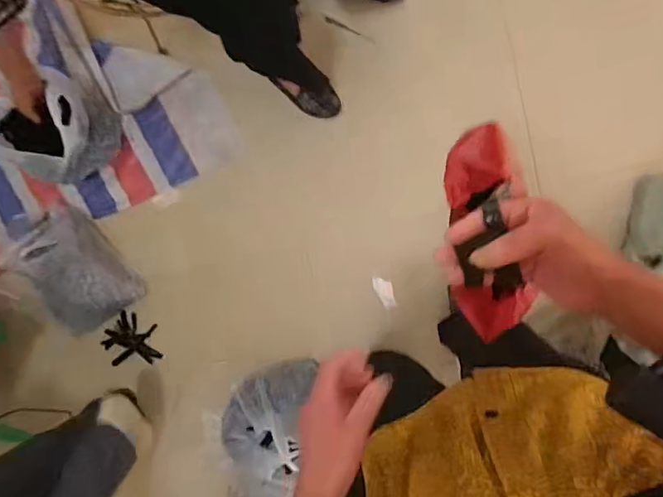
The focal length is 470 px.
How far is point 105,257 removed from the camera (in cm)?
129.4

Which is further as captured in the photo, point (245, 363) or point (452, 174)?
point (245, 363)

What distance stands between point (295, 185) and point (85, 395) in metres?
0.789

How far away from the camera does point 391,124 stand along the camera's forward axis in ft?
4.246

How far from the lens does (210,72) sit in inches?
47.65

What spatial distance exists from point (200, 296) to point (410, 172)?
689mm

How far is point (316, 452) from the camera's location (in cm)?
37.5

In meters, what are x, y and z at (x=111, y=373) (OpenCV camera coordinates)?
(-0.594, 0.341, 1.340)

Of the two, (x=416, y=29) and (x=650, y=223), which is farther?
(x=416, y=29)

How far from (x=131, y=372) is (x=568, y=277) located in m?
1.329

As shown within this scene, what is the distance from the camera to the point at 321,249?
1.345 m

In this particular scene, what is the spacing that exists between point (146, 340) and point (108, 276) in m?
0.203

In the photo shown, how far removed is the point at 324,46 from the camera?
116.9cm

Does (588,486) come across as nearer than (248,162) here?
Yes

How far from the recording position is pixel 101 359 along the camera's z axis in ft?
4.334

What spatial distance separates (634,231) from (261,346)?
1038 mm

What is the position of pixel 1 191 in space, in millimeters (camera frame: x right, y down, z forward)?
(-897, -155, 1375)

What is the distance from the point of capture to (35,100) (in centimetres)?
113.4

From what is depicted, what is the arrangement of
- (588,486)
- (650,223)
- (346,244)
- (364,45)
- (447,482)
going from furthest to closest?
(346,244)
(364,45)
(650,223)
(447,482)
(588,486)

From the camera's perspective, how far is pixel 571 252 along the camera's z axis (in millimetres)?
305

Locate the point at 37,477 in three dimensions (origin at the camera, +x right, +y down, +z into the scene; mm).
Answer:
(-626, 491, 1071)

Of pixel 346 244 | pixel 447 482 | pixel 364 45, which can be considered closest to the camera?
pixel 447 482

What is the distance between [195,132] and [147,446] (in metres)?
0.835
